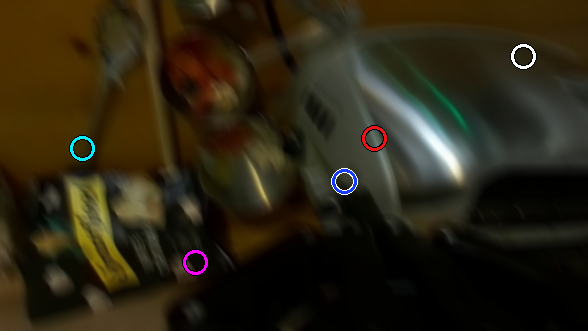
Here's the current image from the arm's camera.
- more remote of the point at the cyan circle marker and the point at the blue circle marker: The point at the cyan circle marker
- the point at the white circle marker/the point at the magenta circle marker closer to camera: The point at the white circle marker
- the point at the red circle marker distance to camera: 18.1 centimetres
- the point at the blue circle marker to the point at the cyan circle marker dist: 24.1 centimetres
